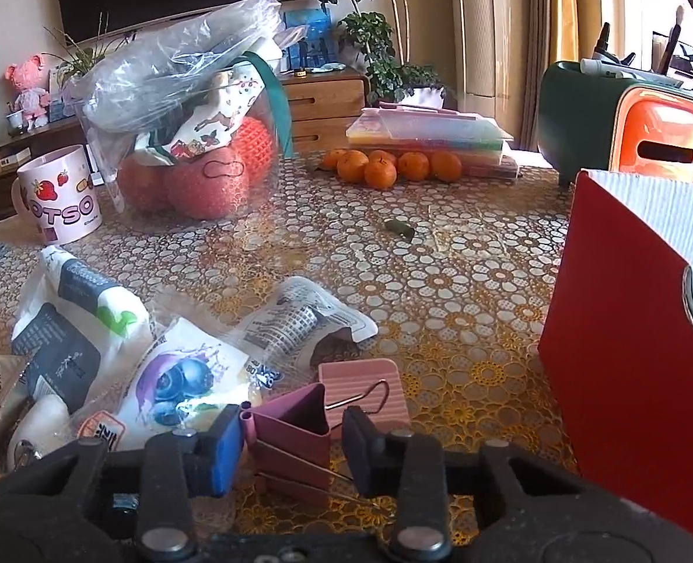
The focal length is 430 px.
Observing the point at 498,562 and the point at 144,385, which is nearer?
the point at 498,562

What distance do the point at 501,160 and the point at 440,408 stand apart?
362mm

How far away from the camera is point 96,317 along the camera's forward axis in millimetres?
193

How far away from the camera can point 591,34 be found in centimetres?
119.1

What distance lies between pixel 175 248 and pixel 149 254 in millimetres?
26

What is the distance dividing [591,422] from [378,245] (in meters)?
0.23

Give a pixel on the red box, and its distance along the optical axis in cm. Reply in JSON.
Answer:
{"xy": [654, 381], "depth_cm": 12.0}

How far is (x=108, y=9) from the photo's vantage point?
140.5 centimetres

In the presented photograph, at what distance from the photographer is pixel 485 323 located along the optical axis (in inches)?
10.28

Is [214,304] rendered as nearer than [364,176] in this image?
Yes

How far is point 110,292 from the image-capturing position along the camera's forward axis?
0.20 meters

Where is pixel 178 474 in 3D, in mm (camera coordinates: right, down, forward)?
(-30, 35, 69)

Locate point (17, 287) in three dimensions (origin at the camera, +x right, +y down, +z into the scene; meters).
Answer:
(-0.315, 0.000, 0.332)

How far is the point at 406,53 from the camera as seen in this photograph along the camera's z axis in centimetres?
160.9

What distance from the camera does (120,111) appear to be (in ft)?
1.14

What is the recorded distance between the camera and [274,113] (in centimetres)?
33.2

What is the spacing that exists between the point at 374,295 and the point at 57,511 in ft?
0.82

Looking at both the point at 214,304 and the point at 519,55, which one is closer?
the point at 214,304
